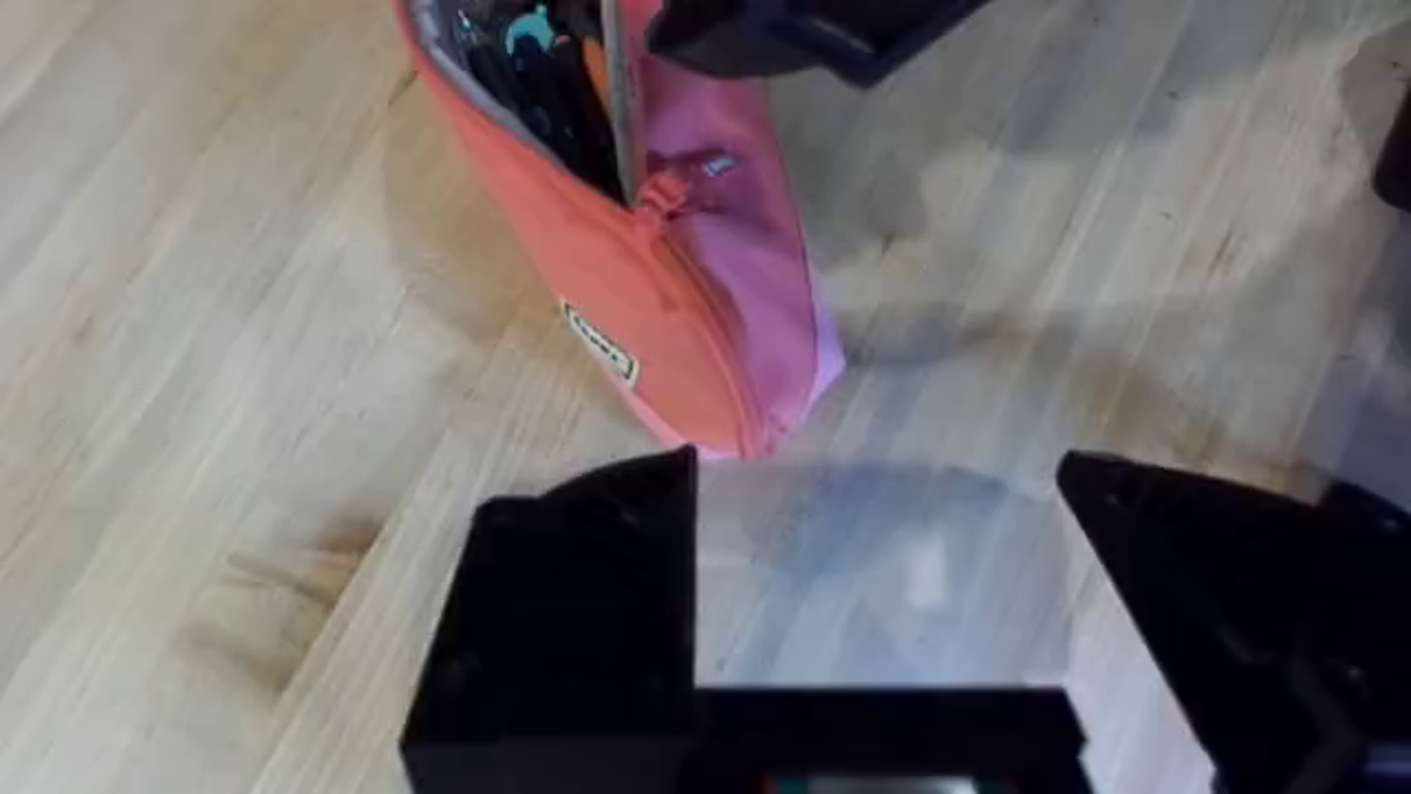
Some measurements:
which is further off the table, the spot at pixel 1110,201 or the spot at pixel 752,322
The spot at pixel 752,322.
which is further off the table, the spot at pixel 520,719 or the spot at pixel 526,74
The spot at pixel 520,719.
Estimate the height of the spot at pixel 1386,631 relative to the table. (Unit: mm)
202 millimetres.
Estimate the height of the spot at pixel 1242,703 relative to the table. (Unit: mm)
190 millimetres.
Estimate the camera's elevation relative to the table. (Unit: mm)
314 millimetres.
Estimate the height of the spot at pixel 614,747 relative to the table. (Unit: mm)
220 millimetres.
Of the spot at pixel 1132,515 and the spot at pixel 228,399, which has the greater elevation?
The spot at pixel 1132,515.
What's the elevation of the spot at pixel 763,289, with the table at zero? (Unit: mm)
63 millimetres.
